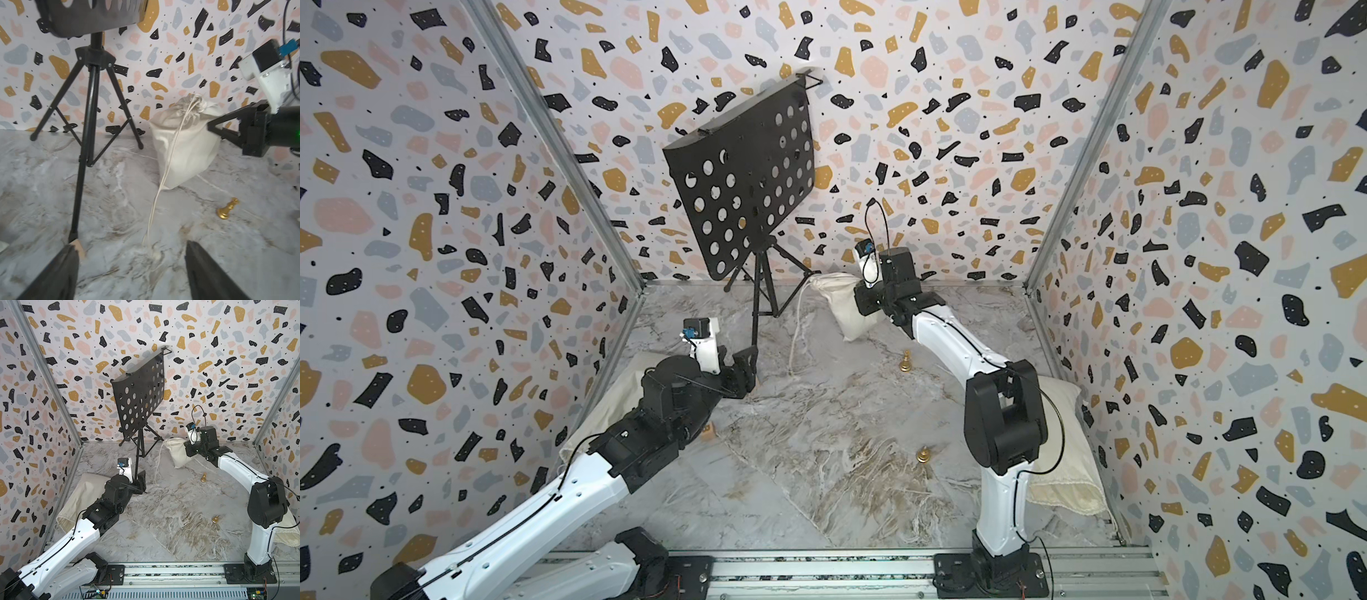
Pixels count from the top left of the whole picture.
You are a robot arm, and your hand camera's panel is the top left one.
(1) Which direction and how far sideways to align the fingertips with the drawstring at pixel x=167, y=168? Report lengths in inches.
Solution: 3.3 in right, more or less.
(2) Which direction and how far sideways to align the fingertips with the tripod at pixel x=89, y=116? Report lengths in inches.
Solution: 2.8 in left, more or less.
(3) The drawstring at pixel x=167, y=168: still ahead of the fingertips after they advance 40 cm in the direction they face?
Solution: no
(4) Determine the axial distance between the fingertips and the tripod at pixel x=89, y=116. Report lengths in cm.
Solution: Looks like 21.5 cm.
